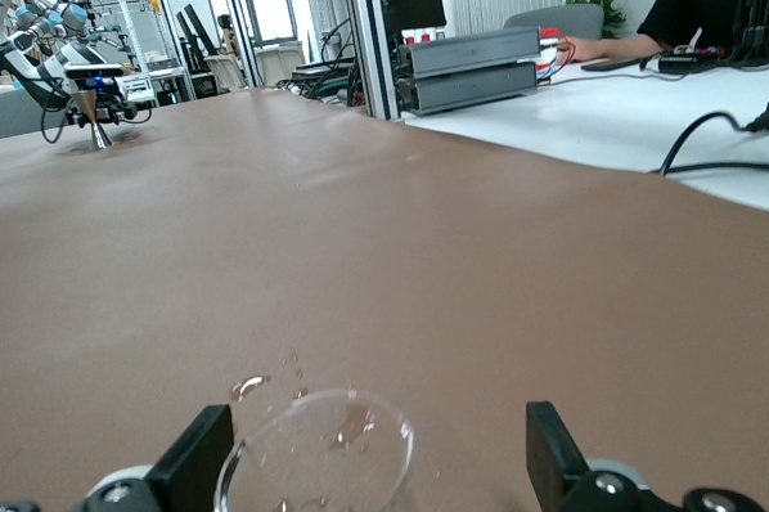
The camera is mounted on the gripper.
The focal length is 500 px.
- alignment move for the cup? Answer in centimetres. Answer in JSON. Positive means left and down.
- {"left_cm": 2.5, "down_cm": 4.2}
